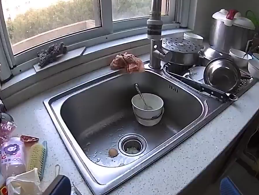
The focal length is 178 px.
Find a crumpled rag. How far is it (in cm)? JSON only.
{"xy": [127, 61], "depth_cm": 67.6}
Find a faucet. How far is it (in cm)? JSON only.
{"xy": [156, 24], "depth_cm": 41.8}
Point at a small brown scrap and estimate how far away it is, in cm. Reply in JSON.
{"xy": [112, 152], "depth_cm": 64.0}
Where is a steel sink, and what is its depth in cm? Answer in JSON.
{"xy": [71, 102], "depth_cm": 58.4}
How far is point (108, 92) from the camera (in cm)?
67.7
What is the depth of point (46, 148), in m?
0.393
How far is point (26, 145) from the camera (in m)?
0.397
